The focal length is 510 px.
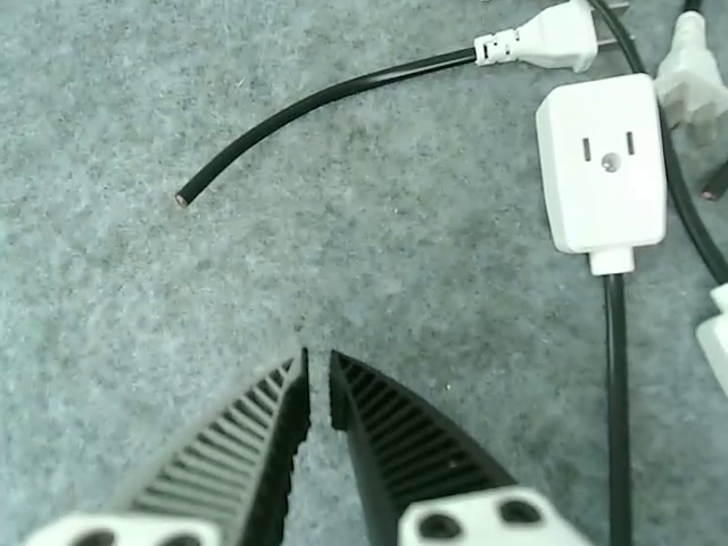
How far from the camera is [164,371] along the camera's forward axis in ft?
0.58

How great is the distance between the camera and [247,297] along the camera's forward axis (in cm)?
17.8

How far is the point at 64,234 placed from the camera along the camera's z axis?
0.20 metres

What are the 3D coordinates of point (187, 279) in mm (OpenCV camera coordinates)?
(-62, 2, 183)

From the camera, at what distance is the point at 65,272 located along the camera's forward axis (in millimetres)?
191

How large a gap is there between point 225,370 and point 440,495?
108mm

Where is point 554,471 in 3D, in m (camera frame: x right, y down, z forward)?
(0.056, 0.058, 0.151)

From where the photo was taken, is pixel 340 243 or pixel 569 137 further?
pixel 340 243

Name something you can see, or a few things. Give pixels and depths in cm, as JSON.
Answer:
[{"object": "plug", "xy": [546, 40], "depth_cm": 17.7}, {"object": "socket", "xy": [603, 158], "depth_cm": 15.0}]

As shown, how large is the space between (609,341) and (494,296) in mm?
36

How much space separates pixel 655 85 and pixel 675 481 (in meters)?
0.12

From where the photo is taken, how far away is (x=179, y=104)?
8.06 inches

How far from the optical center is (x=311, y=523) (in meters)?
0.16

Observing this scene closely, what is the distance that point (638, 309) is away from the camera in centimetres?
16.0

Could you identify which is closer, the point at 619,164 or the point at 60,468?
the point at 619,164

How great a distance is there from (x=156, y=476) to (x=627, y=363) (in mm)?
133

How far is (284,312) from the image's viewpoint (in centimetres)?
17.5

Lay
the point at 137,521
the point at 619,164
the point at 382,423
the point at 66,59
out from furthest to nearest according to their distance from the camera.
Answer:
the point at 66,59
the point at 619,164
the point at 382,423
the point at 137,521
